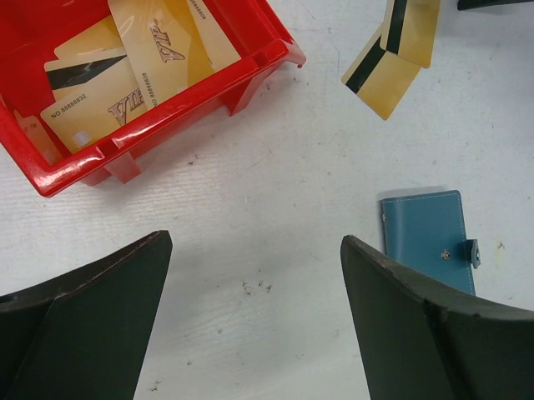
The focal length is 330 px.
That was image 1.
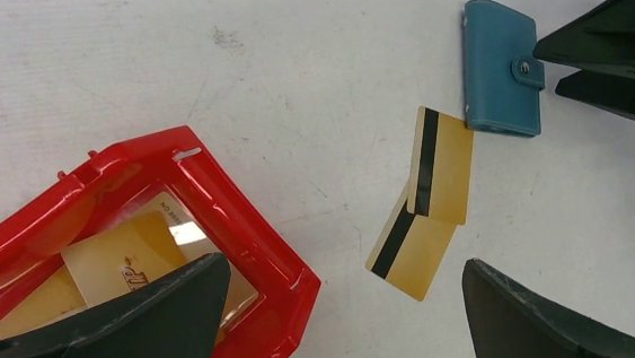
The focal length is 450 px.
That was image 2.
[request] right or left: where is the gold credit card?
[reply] right
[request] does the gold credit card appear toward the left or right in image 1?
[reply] right
